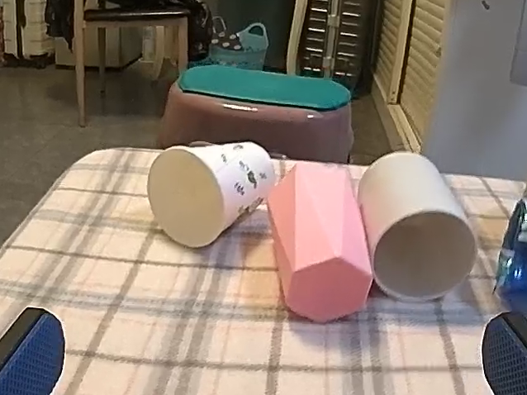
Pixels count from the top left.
Query: If a laser pointer's dot moved from the plain white cup at <415, 236> to the white printed paper cup at <209, 191> on a screen displaying this picture, would it travel right or left?
A: left B: right
Result: A
Query: Which side edge of the image does the pink faceted cup at <318, 249> manage to be nearer to than the white printed paper cup at <209, 191>, left or right?
A: left B: right
Result: B
Query: If the right half of the photo were blacked out, could you still see the plain white cup at <415, 236>?
A: yes B: no
Result: B
